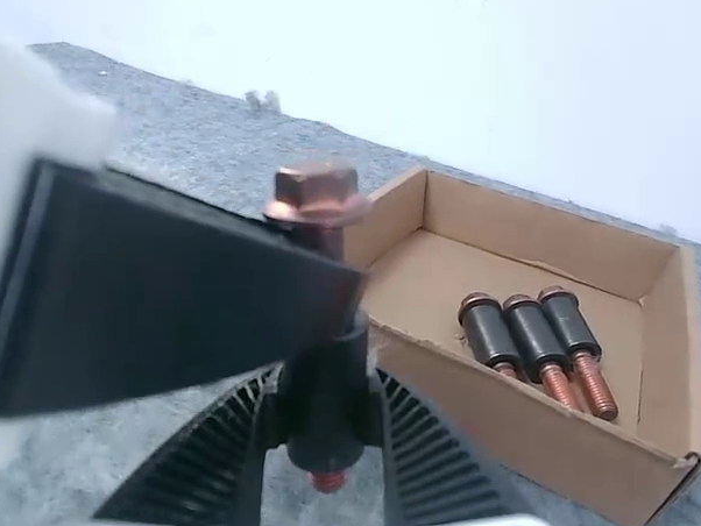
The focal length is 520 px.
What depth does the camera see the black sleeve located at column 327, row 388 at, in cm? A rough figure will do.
12 centimeters
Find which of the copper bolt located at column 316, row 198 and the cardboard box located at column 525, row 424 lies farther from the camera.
The cardboard box
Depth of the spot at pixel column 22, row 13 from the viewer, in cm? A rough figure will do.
82 centimeters
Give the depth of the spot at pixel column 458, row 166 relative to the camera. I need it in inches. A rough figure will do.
23 inches
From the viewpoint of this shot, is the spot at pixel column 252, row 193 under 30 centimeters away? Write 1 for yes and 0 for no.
0
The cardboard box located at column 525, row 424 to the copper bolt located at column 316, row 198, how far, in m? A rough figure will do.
0.17 meters
